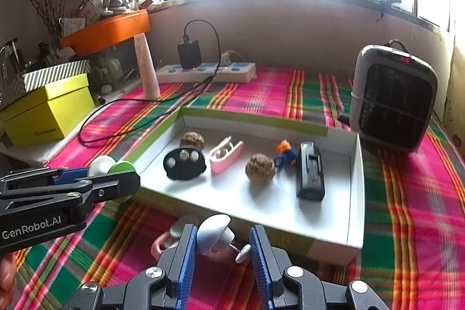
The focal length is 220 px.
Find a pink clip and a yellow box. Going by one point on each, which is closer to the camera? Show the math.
Pink clip: pixel (225, 153), depth ≈ 24.1 cm
Yellow box: pixel (53, 118), depth ≈ 34.7 cm
Compare the depths: 24.1 < 34.7
Closer to the camera: pink clip
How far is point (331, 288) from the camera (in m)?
0.070
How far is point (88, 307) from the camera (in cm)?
5.3
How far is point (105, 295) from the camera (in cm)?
6.6
